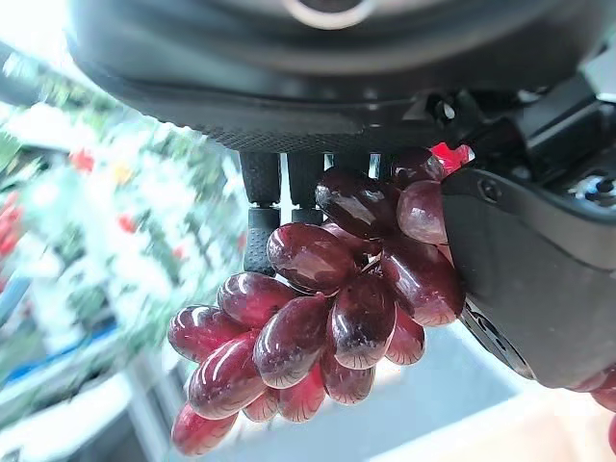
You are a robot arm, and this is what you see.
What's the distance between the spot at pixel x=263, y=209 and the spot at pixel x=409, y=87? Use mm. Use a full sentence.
distance from the spot at pixel x=263, y=209 to the spot at pixel x=409, y=87 is roughly 99 mm

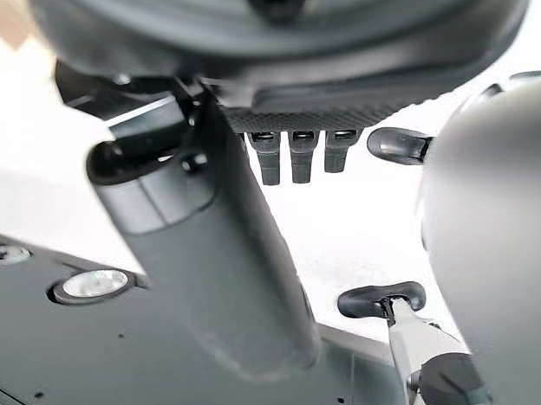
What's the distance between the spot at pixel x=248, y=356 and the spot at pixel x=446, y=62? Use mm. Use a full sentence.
distance from the spot at pixel x=248, y=356 to the spot at pixel x=446, y=62 is roughly 98 mm

